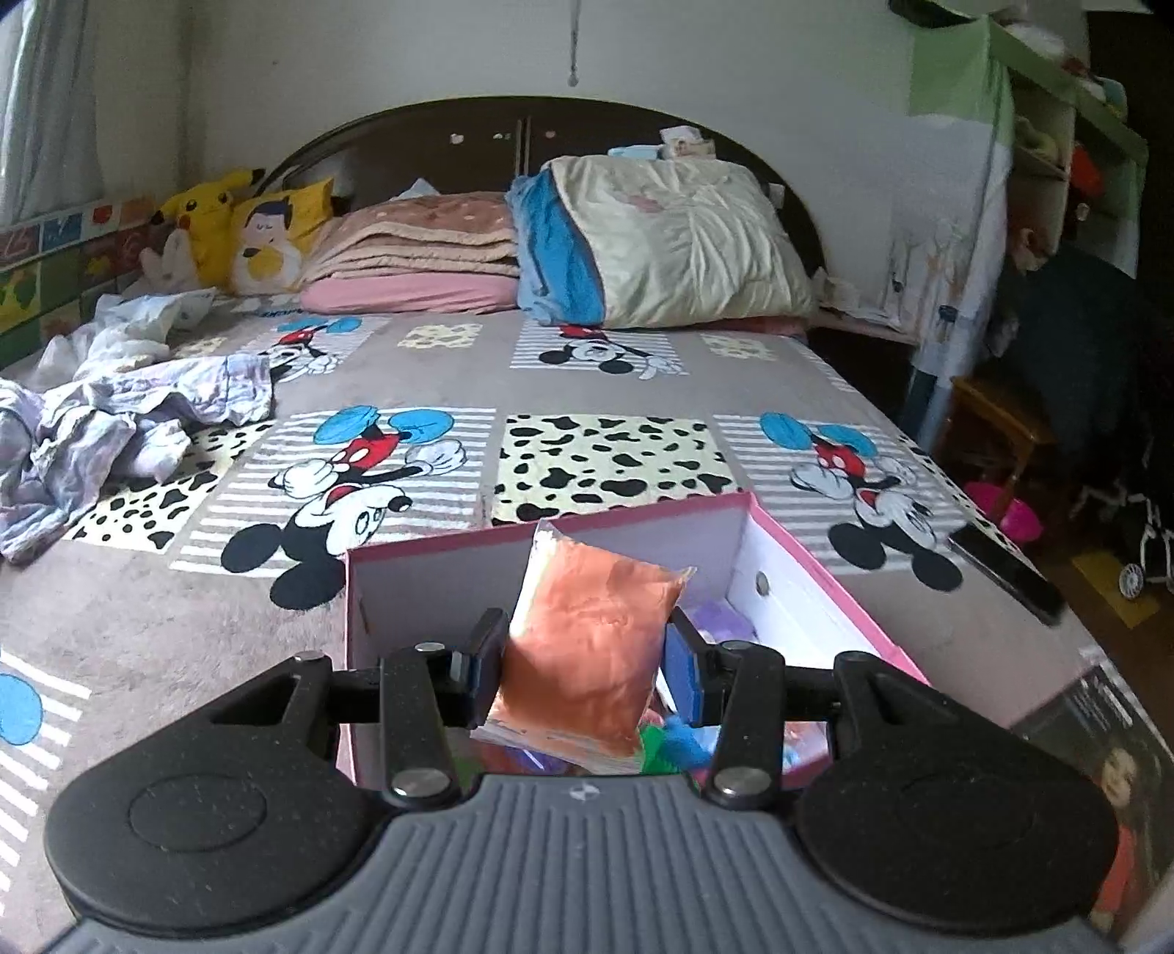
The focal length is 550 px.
Sorting the image centre and the open pink box at pixel (830, 580) by x descending, which comes first, the centre or the object?

the object

To move the open pink box at pixel (830, 580) away from the middle of the image, do I slide it right or left?

right

